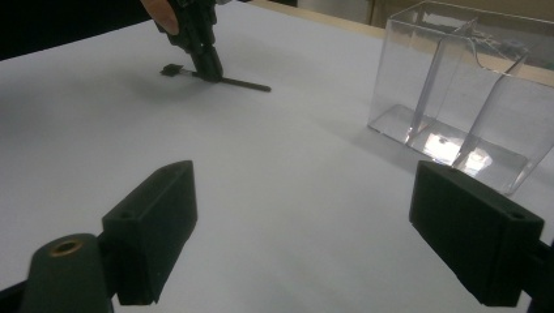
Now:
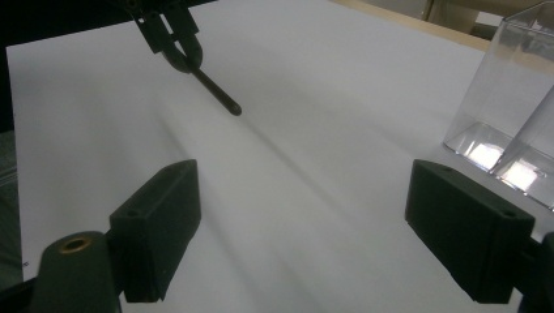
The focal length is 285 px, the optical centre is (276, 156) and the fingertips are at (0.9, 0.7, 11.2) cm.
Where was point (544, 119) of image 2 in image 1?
[435, 93]
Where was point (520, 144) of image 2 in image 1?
[425, 117]
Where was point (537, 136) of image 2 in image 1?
[440, 110]
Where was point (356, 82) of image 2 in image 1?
[296, 81]
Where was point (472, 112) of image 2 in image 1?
[385, 95]
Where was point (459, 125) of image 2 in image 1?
[378, 108]
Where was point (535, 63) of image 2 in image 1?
[421, 44]
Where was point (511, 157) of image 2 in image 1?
[420, 129]
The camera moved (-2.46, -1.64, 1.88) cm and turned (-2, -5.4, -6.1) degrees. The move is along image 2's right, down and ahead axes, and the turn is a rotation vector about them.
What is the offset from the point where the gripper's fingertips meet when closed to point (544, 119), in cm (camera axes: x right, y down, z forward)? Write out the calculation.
In image 1: (435, 93)
Lens distortion: small
With the camera's turn undone = (435, 93) rotated by (2, 5.4, 6.1) degrees = (481, 98)
Disparity in x = 481 − 544 = -63 px
Pixels from centre = 481 − 276 = 205 px
Depth = (focal length × move right − pixels from centre × move ahead) / disparity = (285 × (-2.46) − 205 × 1.88) / (-63) = (-701.1 − 385.4) / (-63) = -1086.5 / (-63) = 17.2 cm
Right of the camera = (x − centre x) × depth / focal length = (544 − 276) × 17.2 / 285 = 16.2 cm
Down from the camera = (y − centre y) × depth / focal length = (119 − 156) × 17.2 / 285 = -2.2 cm
From the fingertips = (right, down, depth) − fingertips = (16.2, -2.2, 17.2) − (0.9, 0.7, 11.2) = (15.3, -2.9, 6.0) cm
If I closed now, would that point be between the fingertips? no
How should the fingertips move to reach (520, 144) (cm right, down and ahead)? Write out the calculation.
In image 1: (425, 117)
Lens distortion: small
With the camera's turn undone = (425, 117) rotated by (2, 5.4, 6.1) degrees = (466, 123)
Disparity in x = 466 − 520 = -54 px
Pixels from centre = 466 − 276 = 190 px
Depth = (focal length × move right − pixels from centre × move ahead) / disparity = (285 × (-2.46) − 190 × 1.88) / (-54) = (-701.1 − 357.2) / (-54) = -1058.3 / (-54) = 19.6 cm
Right of the camera ≈ 17.0 cm
Down from the camera ≈ -0.9 cm
From the fingertips = (right, down, depth) − fingertips = (17.0, -0.9, 19.6) − (0.9, 0.7, 11.2) = (16.1, -1.6, 8.4) cm
If I closed now, would that point be between the fingertips? no
